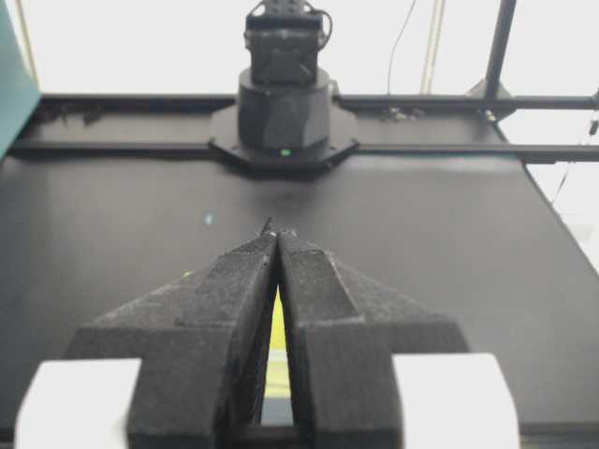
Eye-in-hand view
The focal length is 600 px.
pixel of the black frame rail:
448,150
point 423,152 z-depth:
0.801 m.
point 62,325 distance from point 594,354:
0.442 m.
